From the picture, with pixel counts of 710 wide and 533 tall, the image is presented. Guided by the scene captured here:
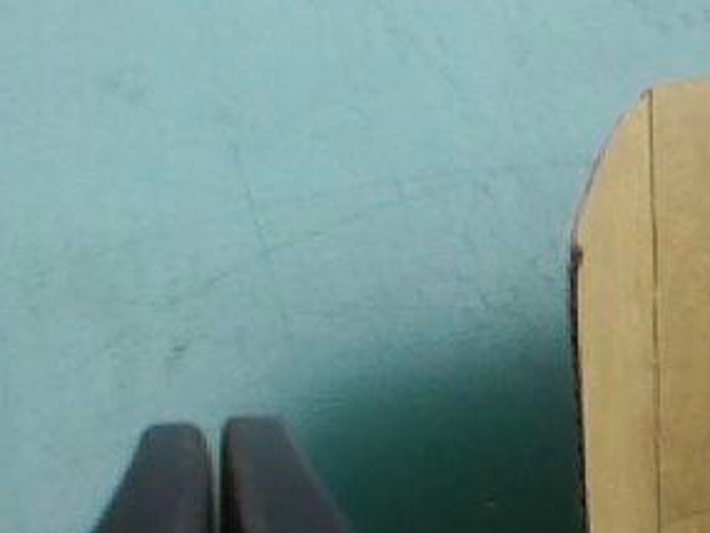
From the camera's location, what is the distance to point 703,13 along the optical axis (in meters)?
0.424

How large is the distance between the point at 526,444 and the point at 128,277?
115 mm

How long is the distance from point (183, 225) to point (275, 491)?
23.7cm

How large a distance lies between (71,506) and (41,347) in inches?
1.59

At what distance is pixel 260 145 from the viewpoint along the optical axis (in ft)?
1.147

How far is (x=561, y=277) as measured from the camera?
14.38 inches

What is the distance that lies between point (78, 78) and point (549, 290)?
0.482 feet

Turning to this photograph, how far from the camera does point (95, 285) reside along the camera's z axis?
0.317m

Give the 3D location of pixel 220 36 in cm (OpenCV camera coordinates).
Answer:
(-4.0, -6.8, 36.0)

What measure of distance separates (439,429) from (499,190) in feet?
0.255

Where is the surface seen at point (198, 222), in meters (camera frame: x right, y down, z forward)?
(-0.043, -0.012, 0.334)

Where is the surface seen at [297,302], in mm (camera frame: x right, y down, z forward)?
(-16, 10, 335)

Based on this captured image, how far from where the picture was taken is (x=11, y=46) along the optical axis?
33.6 cm

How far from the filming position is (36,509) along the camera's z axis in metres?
0.291

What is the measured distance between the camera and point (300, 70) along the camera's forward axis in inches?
14.33

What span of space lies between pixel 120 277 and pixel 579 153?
149 millimetres

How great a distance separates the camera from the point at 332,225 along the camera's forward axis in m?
0.347

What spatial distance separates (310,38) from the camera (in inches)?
14.55
